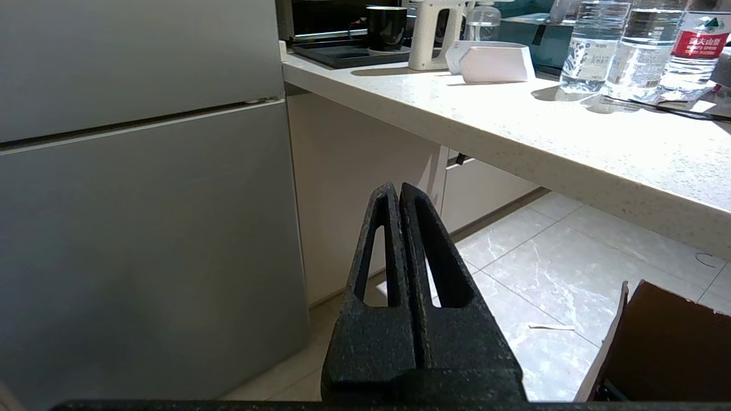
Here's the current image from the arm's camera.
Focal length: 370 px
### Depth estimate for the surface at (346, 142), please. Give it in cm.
102.0 cm

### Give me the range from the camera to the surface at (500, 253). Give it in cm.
159.2 cm

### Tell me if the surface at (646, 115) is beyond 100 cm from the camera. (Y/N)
N

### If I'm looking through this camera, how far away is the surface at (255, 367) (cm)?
105.6 cm

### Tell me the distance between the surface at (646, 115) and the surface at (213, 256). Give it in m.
0.825 m

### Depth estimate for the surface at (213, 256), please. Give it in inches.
32.3 in

